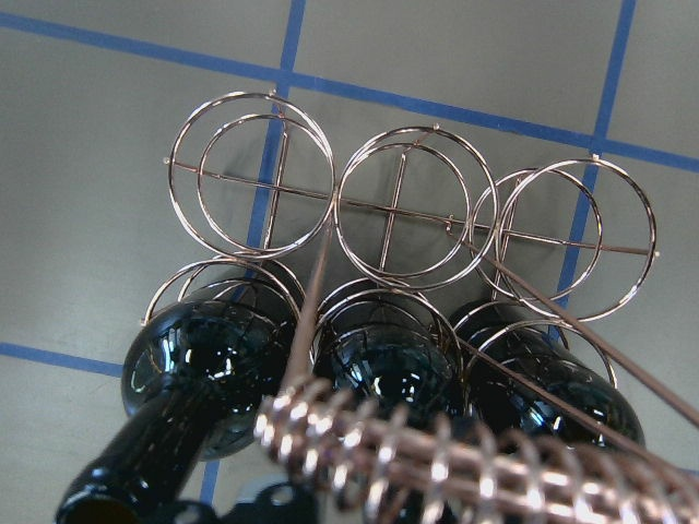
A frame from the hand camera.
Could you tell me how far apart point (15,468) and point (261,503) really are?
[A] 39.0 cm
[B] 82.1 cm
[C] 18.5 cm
[A] 39.0 cm
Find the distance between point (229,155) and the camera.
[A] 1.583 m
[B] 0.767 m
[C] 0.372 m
[C] 0.372 m
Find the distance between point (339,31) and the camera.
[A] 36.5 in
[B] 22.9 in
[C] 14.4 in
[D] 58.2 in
[C] 14.4 in
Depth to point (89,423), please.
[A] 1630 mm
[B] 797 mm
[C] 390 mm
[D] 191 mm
[C] 390 mm
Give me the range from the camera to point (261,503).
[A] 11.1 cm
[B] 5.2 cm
[A] 11.1 cm
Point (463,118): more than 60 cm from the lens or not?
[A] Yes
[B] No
[B] No
